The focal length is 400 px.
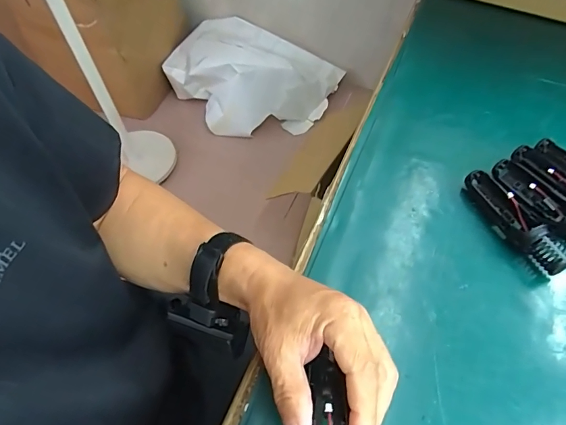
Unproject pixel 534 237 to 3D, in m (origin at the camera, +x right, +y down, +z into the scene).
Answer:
(0.231, 0.023, 0.363)

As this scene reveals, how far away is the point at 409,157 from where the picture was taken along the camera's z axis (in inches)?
18.07

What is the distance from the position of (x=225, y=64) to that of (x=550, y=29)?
3.616 feet

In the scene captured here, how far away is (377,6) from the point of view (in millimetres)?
1343

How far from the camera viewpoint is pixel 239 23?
165.0 centimetres

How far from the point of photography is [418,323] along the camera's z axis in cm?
34.7

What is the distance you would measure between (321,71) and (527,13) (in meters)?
0.98

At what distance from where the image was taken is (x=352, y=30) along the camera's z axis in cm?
151.6

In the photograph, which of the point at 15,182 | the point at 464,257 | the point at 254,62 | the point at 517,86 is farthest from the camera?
the point at 254,62

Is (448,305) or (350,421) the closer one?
(350,421)

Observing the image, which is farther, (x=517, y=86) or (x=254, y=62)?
(x=254, y=62)

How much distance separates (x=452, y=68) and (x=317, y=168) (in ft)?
3.02

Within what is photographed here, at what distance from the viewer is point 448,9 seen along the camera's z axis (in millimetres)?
652

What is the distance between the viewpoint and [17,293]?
23.2cm

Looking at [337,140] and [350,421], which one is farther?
[337,140]

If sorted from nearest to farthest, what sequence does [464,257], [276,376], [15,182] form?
[15,182] → [276,376] → [464,257]

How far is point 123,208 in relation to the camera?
36.9 centimetres

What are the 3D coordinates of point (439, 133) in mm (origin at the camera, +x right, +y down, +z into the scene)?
(189, -95, 481)

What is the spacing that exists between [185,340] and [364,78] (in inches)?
56.78

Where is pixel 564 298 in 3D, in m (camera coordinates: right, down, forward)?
(0.253, 0.078, 0.355)

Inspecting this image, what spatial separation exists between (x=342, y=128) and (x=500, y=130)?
1.01 metres

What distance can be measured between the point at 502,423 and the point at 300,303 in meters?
0.18

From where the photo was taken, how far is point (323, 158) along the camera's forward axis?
4.862ft
